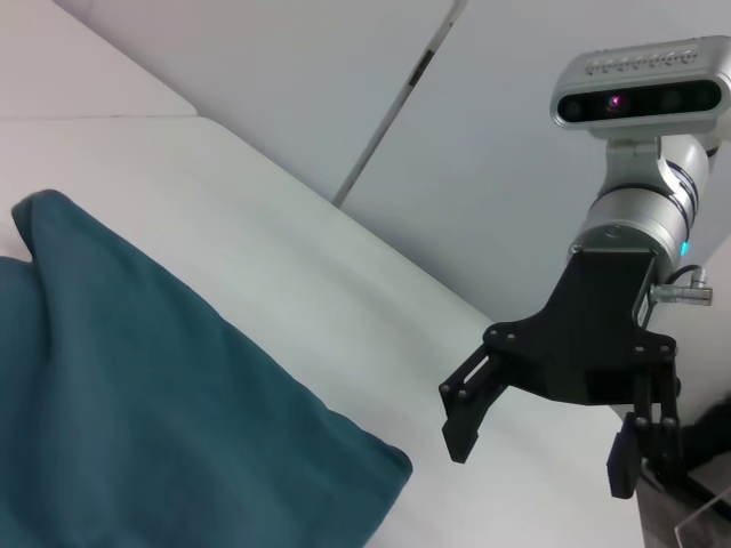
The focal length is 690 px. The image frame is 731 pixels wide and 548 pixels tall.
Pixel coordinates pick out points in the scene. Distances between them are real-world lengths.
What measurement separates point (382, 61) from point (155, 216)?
0.333 metres

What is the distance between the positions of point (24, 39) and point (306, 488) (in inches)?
22.34

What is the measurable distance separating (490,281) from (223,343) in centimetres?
45.2

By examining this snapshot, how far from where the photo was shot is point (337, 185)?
0.798 m

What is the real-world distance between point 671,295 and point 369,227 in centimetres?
44.7

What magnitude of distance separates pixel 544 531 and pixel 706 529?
2.259 meters

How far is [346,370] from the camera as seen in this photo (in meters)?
0.501

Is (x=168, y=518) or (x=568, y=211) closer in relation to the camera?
(x=168, y=518)

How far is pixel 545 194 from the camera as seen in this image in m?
0.731

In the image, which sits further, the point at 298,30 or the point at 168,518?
the point at 298,30

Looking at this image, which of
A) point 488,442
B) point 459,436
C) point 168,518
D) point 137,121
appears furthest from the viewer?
point 137,121

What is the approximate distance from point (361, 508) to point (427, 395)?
0.650 feet

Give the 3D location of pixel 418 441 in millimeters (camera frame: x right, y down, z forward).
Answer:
(41, 112, 477)

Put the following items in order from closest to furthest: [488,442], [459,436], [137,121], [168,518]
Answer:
1. [168,518]
2. [459,436]
3. [488,442]
4. [137,121]

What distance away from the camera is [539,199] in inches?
28.88

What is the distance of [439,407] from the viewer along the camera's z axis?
53.5 centimetres

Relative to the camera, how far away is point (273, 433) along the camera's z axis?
36.0 cm

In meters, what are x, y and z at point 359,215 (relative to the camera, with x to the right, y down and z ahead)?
(0.001, -0.073, 0.800)

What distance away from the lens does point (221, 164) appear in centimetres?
70.6

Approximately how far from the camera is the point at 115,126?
63.8 centimetres

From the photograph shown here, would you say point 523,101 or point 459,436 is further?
point 523,101

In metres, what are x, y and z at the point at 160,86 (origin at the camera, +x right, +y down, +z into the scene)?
(-0.227, -0.221, 0.804)

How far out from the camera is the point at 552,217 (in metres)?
0.736
